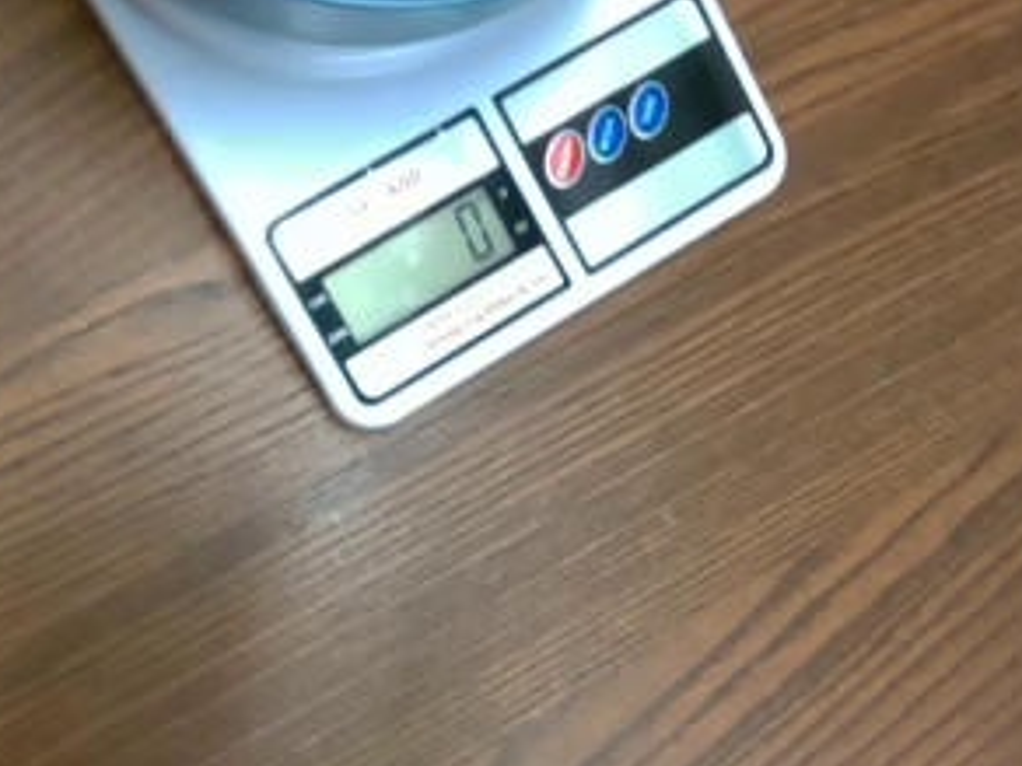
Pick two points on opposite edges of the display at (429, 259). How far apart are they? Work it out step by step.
Actual span ≈ 5.1 cm
Opposite edges: (342, 310), (502, 218)
Span in the image = √((502 − 342)² + (310 − 218)²) = 185 px
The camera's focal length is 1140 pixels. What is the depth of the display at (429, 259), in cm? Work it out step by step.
Distance from the camera = focal length × actual span / span in the image = 1140 × 5.1 / 185 = 31.4 cm
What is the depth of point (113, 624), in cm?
30.9
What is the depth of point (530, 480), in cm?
32.8
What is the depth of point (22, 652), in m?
0.305
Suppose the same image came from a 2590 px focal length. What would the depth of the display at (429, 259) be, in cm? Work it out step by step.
Distance from the camera = focal length × actual span / span in the image = 2590 × 5.1 / 185 = 71.4 cm
